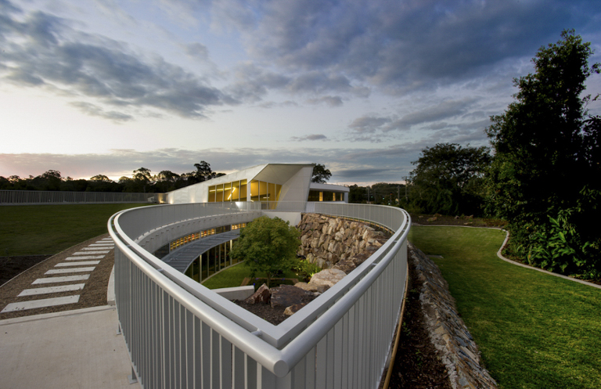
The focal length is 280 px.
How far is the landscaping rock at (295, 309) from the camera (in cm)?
464.1
